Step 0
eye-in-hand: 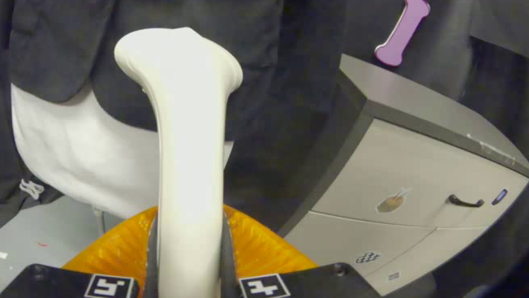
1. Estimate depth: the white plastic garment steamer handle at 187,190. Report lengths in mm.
122 mm
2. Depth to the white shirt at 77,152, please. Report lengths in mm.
270 mm
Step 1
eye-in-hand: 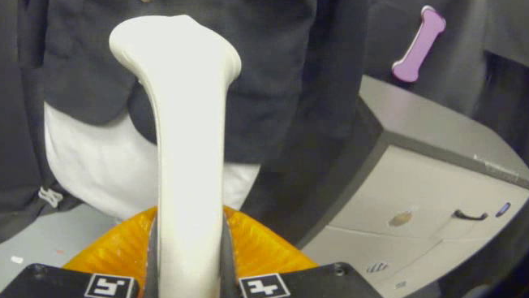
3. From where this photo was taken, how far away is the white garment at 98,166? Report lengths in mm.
311 mm
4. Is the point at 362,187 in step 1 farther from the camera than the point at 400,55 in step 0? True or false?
false
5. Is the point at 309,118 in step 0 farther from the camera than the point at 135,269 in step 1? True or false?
true
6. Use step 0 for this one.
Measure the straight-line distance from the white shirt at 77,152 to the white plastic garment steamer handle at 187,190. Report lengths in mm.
246 mm
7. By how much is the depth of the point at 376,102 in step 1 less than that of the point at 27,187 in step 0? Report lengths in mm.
608 mm
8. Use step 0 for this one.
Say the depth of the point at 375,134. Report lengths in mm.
253 mm
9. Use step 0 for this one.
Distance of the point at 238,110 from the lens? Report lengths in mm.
268 mm
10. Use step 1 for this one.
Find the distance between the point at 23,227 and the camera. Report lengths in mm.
863 mm
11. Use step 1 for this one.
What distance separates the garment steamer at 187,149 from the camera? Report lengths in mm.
128 mm
